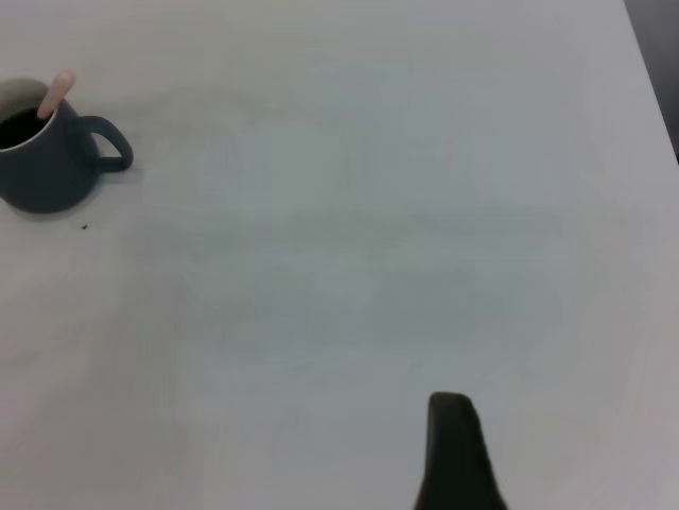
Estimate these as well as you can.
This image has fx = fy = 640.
Q1. I'd like the distance from the camera to the surface at (439, 236).
[1] 0.548m
[2] 0.272m
A1. [1] 0.548m

Q2. The surface at (555, 458) further away than the surface at (353, 168)?
[1] Yes
[2] No
A2. [2] No

Q3. Now find how far the surface at (620, 58) is from the surface at (555, 458).
[1] 0.405m
[2] 0.193m
A3. [1] 0.405m

